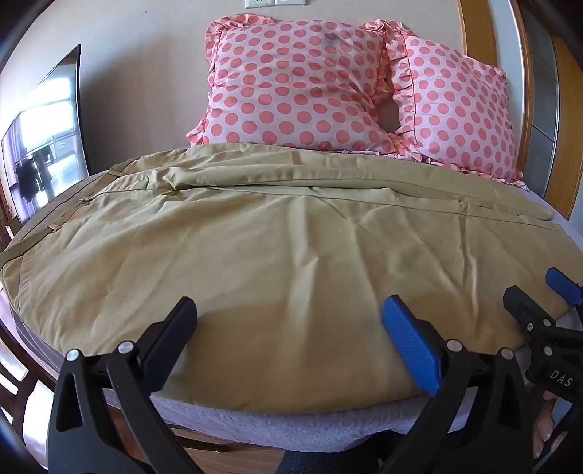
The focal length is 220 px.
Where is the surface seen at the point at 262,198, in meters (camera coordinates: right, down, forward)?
(-0.027, -0.039, 0.213)

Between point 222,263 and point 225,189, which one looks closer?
point 222,263

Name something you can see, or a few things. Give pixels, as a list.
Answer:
- dark screen (43, 139)

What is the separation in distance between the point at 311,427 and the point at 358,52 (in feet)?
1.972

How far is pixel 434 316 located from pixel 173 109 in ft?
2.444

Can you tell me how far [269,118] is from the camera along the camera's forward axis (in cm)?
37.7

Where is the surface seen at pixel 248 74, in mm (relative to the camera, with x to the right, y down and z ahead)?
(-90, -346, 375)

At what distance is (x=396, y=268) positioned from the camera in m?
0.131

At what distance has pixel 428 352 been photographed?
0.061m

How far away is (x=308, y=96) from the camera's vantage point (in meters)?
0.381

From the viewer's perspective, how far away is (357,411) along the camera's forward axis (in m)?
0.068

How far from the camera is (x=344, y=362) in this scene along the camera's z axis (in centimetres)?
8.4

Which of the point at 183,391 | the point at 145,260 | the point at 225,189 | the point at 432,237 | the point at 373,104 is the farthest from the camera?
the point at 373,104

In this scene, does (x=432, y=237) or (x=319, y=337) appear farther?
(x=432, y=237)

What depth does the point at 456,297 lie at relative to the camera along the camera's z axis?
0.348ft

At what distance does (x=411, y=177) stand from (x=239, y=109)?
0.331 meters

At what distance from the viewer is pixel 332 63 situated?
14.69 inches

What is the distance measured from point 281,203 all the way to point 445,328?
0.165 m
